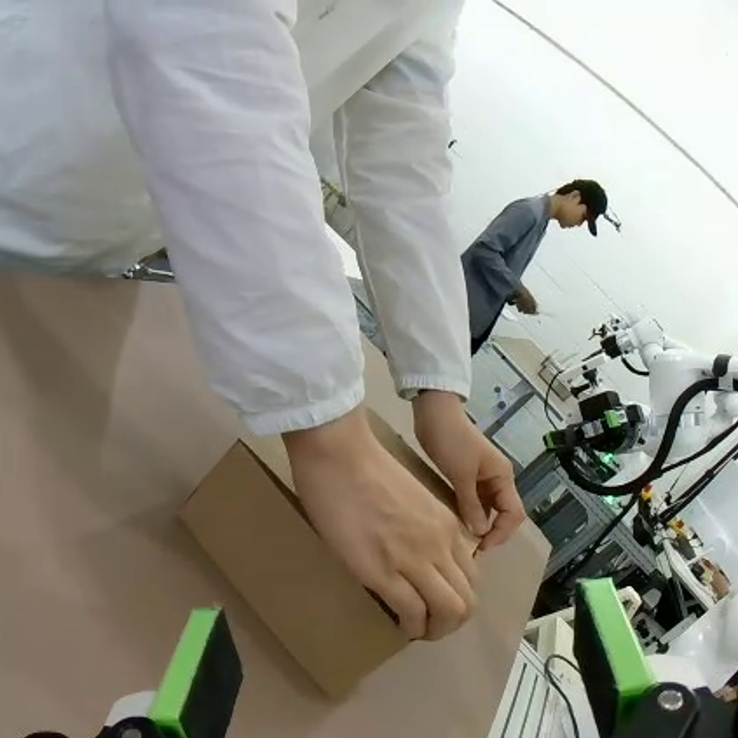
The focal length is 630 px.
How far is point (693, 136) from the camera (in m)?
3.644
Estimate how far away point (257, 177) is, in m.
0.328
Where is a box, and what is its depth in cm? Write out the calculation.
Position in the image: (243, 513)
Edge pixels: (220, 462), (368, 674)
Size in pixels = sqrt((368 - 220)^2 + (674 - 462)^2) = 259 px
Physical size ≈ 18.0 cm
Distance from the camera = focal length * physical size / size in pixels = 630 * 18.0 / 259 = 43.8 cm
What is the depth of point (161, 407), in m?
0.524
